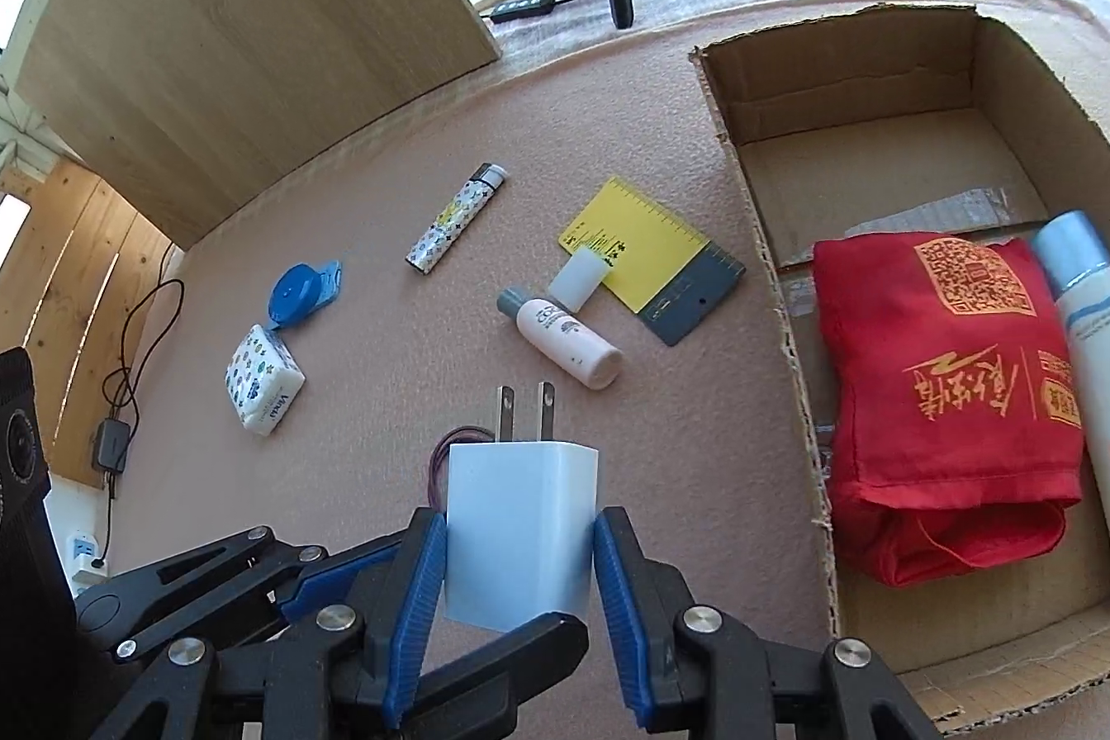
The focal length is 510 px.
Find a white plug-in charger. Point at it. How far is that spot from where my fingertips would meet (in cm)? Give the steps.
Where the fingertips would meet: pixel (521, 532), depth ≈ 12.9 cm
White plug-in charger: pixel (521, 501), depth ≈ 11.4 cm
Ahead = object depth - fingertip depth = 11.4 - 12.9 = -1.5 cm
Right of the fingertips ≈ 0.0 cm
Down from the fingertips ≈ -1.2 cm
Distance = sqrt(ahead^2 + right^2 + down^2) = sqrt((-1.5)^2 + 0.0^2 + (-1.2)^2) = 1.9 cm
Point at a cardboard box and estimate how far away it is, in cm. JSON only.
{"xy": [870, 125], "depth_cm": 18.3}
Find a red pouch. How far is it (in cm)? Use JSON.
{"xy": [911, 505], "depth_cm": 10.4}
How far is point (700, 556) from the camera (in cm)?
17.6
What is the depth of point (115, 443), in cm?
49.9
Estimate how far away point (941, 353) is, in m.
0.11
